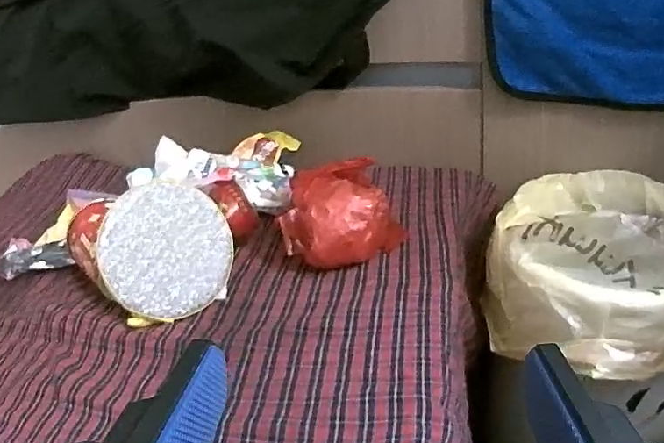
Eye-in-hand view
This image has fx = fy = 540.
### Within the frame, could more equal-width items be lined up side by side to the right of the blue towel at (634, 22) than to its left?
1) yes
2) no
2)

### Suppose a robot must pull the blue towel at (634, 22), not push it, so it lines up with the image centre. Which side of the blue towel at (634, 22) should the gripper hold, left or right?
1) left
2) right
1)

